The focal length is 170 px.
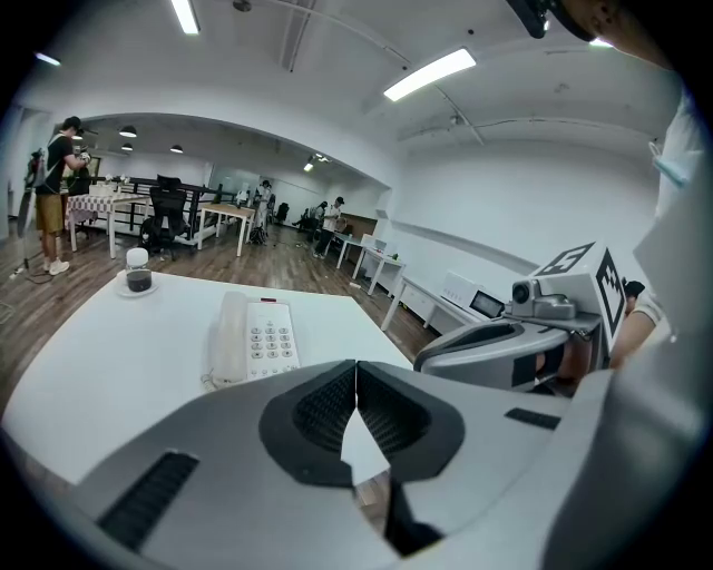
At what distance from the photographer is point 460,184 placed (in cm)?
215.6

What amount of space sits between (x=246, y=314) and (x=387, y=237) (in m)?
3.502

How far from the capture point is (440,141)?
235.9 cm

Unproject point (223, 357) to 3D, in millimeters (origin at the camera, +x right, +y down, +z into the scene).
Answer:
(-221, 127, 224)

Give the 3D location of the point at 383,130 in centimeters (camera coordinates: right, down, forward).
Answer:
(55.3, -304.2, 269.6)

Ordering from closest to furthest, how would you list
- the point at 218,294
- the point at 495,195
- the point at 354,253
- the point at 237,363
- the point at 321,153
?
the point at 237,363, the point at 218,294, the point at 495,195, the point at 321,153, the point at 354,253

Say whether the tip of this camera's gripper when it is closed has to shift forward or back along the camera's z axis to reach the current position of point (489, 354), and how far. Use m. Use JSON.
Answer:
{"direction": "back", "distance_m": 0.025}

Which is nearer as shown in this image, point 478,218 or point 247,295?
point 247,295

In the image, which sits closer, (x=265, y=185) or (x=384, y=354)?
(x=384, y=354)

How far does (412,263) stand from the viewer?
118.13 inches

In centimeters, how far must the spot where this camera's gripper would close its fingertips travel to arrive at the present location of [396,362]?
40.3

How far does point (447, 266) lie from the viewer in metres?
2.425

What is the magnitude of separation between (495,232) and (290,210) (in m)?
6.051

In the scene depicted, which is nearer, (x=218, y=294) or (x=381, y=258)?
(x=218, y=294)

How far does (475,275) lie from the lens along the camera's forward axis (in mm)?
2047

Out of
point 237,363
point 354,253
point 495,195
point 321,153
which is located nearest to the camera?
point 237,363

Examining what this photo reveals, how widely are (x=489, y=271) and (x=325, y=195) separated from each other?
5.736 metres

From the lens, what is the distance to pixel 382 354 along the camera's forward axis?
1.535 feet

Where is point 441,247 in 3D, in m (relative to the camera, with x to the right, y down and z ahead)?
(1.380, -0.551, 2.527)

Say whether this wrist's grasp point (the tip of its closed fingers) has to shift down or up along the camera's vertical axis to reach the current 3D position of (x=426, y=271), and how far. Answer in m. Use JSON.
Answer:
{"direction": "up", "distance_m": 0.235}

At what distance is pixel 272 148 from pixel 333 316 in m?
6.946

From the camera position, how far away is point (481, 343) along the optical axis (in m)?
0.100

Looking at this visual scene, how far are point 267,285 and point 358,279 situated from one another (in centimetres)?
199.5

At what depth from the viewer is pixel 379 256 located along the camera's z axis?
296.0 cm

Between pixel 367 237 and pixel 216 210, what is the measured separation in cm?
266.7

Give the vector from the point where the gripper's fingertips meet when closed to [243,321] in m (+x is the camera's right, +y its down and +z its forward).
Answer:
(-0.232, 0.025, 0.184)

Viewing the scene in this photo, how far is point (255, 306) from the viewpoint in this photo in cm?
35.4
